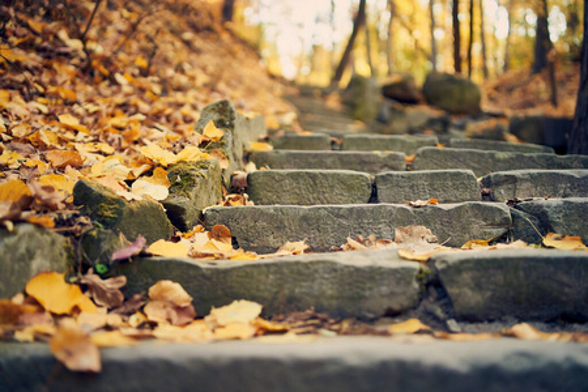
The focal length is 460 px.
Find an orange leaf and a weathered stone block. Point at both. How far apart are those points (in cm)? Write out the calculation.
Orange leaf: at (58, 294), depth ~ 76.7 cm
Weathered stone block: at (292, 281), depth ~ 86.4 cm
Difference in the image plane ~ 38.9 cm
Depth difference = 86.4 - 76.7 = 9.7 cm
Straight-line distance = sqrt(difference in the image plane**2 + depth difference**2) = sqrt(38.9**2 + 9.7**2) = 40.1 cm
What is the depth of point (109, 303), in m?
0.82
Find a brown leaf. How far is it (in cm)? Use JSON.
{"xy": [75, 348], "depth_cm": 62.4}
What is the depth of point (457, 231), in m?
1.11
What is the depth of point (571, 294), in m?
0.82
